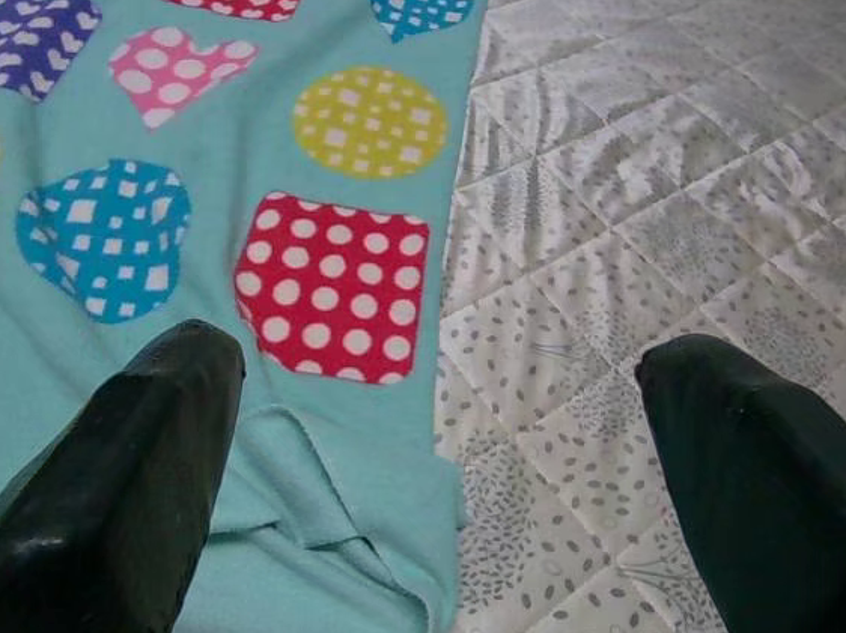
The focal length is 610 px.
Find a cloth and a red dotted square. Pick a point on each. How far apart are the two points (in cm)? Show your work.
Cloth: at (118, 178), depth ~ 45.6 cm
Red dotted square: at (328, 275), depth ~ 45.0 cm
Difference in the image plane ~ 17.7 cm
Depth difference = 45.6 - 45.0 = 0.6 cm
Total distance = sqrt(difference in the image plane**2 + depth difference**2) = sqrt(17.7**2 + 0.6**2) = 17.7 cm
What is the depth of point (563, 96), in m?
0.598
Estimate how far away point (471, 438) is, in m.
0.412
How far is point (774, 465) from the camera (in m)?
0.068
